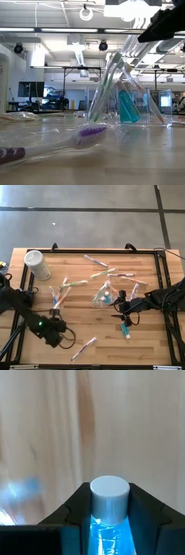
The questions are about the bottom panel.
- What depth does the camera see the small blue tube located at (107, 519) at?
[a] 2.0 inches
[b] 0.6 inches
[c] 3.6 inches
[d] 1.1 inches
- c
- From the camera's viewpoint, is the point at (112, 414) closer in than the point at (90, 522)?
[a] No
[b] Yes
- a
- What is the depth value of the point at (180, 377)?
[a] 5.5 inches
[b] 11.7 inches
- a
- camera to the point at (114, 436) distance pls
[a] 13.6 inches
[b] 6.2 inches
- b
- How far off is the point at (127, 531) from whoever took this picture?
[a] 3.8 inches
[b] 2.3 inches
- a
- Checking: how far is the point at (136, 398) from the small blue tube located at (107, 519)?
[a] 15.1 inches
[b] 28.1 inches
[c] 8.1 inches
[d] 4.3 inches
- d
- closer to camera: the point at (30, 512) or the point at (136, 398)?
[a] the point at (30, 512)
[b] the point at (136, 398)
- b
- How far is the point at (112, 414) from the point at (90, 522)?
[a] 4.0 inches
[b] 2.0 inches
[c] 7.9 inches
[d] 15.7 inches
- a
